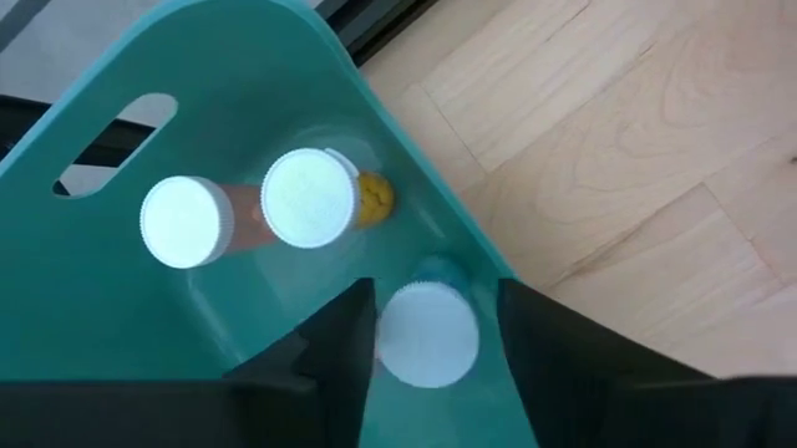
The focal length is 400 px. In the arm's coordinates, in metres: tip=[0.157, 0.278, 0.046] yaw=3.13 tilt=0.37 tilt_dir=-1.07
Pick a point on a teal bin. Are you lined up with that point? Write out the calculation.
Teal bin: pixel (112, 316)
Spot straight below the gripper: (438, 297)
Offset right in the picture ≈ -0.125 m
Offset up in the picture ≈ -0.015 m
Picture right, in the arm's axes = (cos(yaw), sin(yaw)) = (cos(3.13), sin(3.13)) = (-1.000, 0.012)
Picture up, in the arm's axes = (-sin(yaw), cos(yaw)) = (-0.012, -1.000)
Move = offset right × picture right + offset up × picture up = -0.125 × (-1.000, 0.012) + (-0.015) × (-0.012, -1.000) = (0.125, 0.013) m
Goal = tip + move = (0.157, 0.278) + (0.125, 0.013) = (0.282, 0.291) m
Distance to move = √(0.125² + 0.013²) = 0.126 m
Lined up (within 0.02 m)? 0.126 ≥ 0.02, so no
